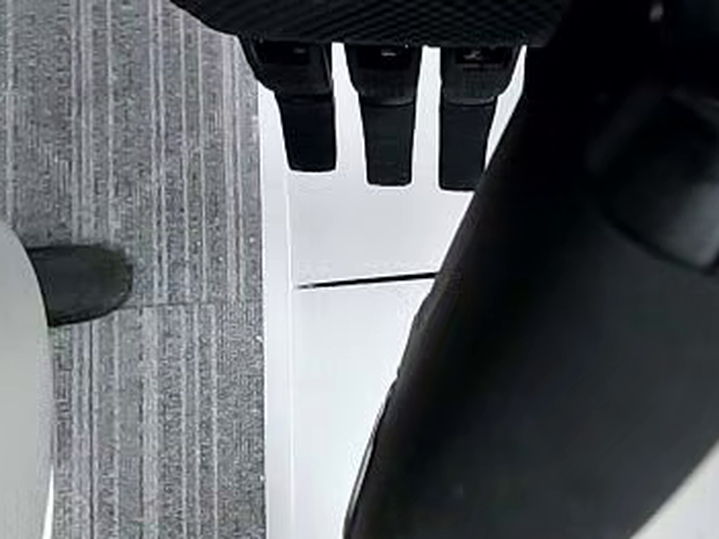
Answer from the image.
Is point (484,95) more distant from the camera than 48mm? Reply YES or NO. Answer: YES
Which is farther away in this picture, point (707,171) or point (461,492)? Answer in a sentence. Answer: For point (707,171) versus point (461,492), the deeper object is point (461,492).
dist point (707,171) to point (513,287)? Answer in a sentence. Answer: The distance from point (707,171) to point (513,287) is 19mm.
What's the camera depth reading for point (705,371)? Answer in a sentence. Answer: The depth of point (705,371) is 54mm.
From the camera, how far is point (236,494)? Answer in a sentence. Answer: From the viewpoint of this photo, point (236,494) is 653mm away.
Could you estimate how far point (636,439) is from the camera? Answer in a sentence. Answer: The distance from the camera to point (636,439) is 60mm.
